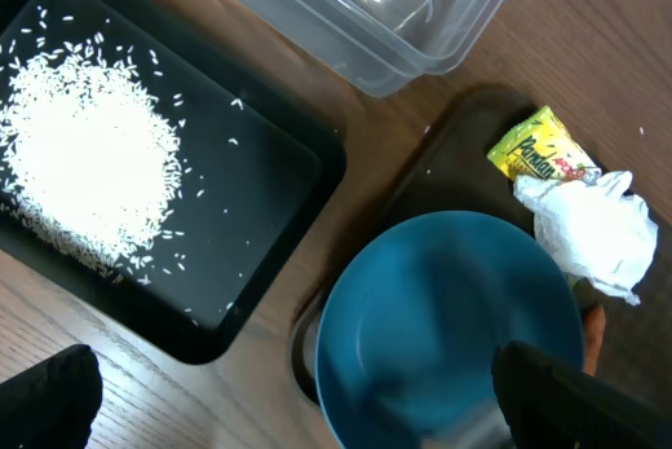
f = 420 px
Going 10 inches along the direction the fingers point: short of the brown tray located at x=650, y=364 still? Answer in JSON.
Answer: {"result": false}
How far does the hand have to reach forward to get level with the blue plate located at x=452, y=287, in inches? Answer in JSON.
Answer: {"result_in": 8.3}
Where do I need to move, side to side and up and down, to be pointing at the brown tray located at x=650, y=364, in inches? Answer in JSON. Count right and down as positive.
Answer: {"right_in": 12.5, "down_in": 8.2}
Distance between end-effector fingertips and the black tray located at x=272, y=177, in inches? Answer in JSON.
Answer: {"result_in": 9.4}
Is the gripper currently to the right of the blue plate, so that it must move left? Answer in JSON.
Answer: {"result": false}
